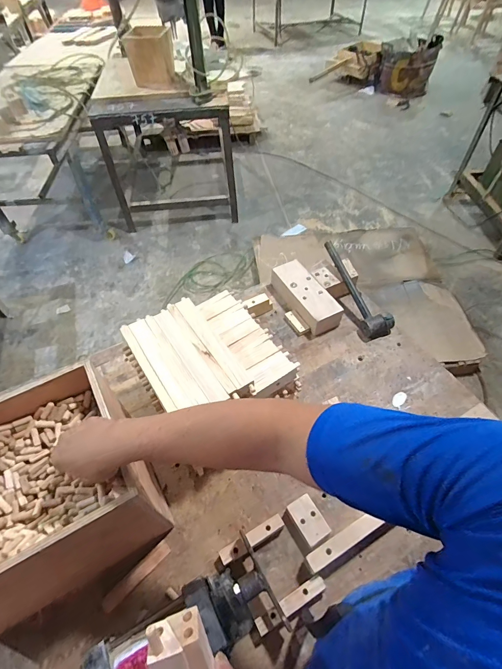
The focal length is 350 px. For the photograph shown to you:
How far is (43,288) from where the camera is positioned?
2.21 meters

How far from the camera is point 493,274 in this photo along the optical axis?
2.15 metres

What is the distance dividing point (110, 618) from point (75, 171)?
228.3cm

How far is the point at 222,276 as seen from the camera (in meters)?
2.27

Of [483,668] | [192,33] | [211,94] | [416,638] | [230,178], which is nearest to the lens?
[483,668]

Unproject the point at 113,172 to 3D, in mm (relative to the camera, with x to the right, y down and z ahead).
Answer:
(-879, -1030, 2273)

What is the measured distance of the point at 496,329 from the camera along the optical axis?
1873 millimetres

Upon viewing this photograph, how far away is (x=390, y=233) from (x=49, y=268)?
2215 mm

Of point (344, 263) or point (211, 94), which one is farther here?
point (211, 94)

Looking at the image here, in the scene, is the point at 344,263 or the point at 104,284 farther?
the point at 104,284

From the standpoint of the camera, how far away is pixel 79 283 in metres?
2.24

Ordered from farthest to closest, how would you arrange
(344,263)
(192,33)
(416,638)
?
(192,33) → (344,263) → (416,638)

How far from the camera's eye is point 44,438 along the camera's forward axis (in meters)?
0.59

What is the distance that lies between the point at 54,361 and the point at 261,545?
1.65 meters

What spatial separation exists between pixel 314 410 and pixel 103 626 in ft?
1.78

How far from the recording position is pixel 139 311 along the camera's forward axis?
2078 millimetres

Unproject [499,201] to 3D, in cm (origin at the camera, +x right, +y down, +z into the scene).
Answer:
(156.3, -83.0, 218.8)

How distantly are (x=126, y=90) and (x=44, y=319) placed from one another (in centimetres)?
155.8

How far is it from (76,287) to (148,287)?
17.93 inches

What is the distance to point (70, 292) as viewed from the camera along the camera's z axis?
2.20m

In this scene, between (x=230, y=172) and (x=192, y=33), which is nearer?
(x=192, y=33)

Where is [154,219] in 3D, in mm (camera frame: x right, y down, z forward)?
(-729, -870, 2679)

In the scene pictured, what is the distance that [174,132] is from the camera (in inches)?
82.60
